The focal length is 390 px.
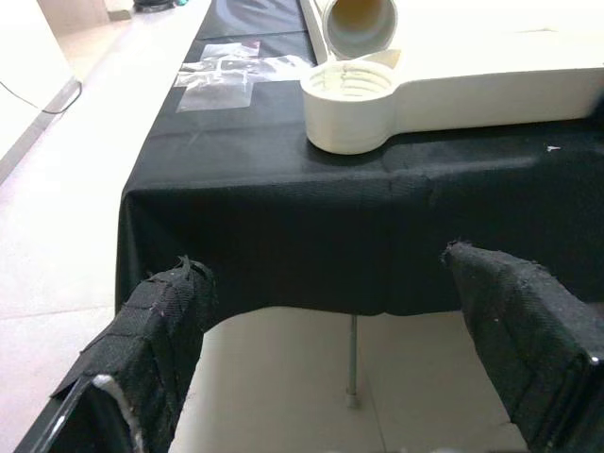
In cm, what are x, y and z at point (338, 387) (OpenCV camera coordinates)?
(7.4, 35.9, 85.0)

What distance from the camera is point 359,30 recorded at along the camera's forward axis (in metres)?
0.301

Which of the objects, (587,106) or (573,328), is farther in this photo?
(587,106)

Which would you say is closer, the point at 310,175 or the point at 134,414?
the point at 134,414

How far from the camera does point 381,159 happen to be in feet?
0.752

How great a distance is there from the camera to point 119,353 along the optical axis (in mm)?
62

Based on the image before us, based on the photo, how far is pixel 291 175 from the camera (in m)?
0.218

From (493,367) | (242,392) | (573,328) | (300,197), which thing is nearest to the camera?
(573,328)

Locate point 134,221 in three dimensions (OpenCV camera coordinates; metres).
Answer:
(-0.094, -0.003, 0.210)

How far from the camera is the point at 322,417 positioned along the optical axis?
2.628 feet

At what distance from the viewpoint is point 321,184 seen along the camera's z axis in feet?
0.701

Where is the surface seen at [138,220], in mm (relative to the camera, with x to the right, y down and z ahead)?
(-92, -3, 211)

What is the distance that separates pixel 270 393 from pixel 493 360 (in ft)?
2.772

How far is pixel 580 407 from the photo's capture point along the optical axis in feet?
0.201

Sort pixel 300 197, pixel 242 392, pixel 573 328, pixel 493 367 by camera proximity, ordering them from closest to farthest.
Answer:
pixel 573 328, pixel 493 367, pixel 300 197, pixel 242 392

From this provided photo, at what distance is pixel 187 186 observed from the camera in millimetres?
214

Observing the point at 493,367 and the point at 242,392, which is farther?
the point at 242,392

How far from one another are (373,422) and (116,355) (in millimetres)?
841

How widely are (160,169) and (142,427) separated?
0.186 meters

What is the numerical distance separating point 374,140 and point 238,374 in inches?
31.18

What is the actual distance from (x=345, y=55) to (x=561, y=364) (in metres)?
0.283

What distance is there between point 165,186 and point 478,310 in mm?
179

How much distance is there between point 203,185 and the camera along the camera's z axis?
21.4cm
